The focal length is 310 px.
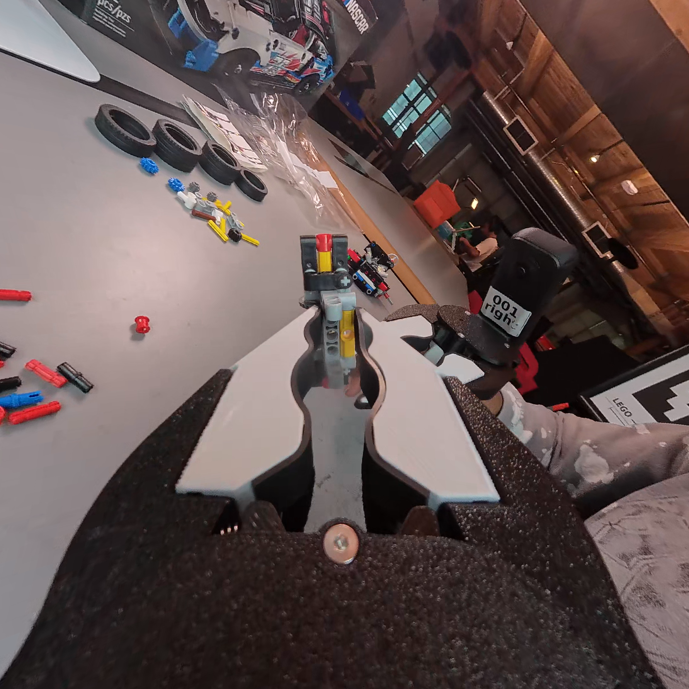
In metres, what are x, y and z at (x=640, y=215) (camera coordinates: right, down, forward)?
(4.600, -1.999, 4.943)

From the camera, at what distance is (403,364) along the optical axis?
10.0cm

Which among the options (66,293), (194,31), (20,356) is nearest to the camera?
(20,356)

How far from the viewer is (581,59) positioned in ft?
10.26

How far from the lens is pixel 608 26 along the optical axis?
2.86 metres

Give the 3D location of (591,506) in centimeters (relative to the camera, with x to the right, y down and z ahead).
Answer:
(27.1, 17.8, 34.8)

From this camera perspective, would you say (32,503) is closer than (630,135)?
Yes

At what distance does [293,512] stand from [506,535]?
0.16m

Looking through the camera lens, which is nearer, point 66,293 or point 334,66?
point 66,293

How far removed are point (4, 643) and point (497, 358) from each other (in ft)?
0.90

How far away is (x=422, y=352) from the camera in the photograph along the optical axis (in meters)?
0.26

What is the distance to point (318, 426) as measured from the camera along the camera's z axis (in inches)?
9.67

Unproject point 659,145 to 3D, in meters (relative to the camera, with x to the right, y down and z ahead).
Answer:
(3.007, -1.895, 3.034)

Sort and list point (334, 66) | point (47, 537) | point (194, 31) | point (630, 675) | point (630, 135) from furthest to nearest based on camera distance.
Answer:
1. point (630, 135)
2. point (334, 66)
3. point (194, 31)
4. point (47, 537)
5. point (630, 675)

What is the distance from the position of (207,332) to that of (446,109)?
628.9 cm

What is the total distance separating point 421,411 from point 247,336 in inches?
7.49

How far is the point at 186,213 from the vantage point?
10.81 inches

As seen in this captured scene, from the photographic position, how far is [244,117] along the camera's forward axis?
48.9 centimetres

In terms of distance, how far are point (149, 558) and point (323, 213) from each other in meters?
0.55

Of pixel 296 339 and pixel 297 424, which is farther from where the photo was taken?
pixel 296 339

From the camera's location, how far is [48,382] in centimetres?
13.3

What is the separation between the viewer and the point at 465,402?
8.6cm

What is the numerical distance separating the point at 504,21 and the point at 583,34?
1.87 metres
